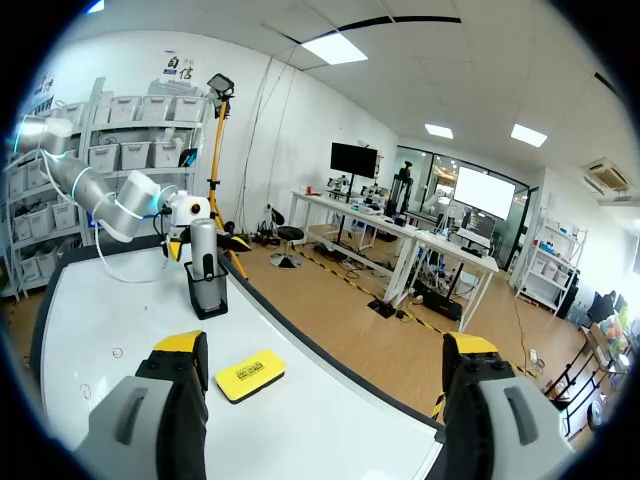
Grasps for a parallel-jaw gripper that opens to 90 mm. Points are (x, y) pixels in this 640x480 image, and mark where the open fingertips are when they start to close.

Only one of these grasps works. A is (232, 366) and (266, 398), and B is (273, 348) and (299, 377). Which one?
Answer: A

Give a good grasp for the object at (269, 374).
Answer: [[247, 356], [287, 386]]

